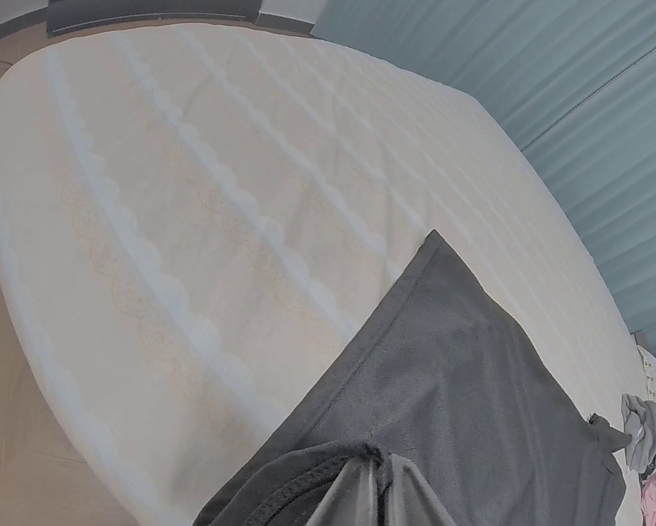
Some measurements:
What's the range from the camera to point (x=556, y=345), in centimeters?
About 32.0 cm.
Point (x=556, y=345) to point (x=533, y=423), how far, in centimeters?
Looks like 18.1 cm.
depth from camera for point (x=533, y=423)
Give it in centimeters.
About 20.8 cm.
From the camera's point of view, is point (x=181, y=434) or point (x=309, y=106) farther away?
I think point (x=309, y=106).
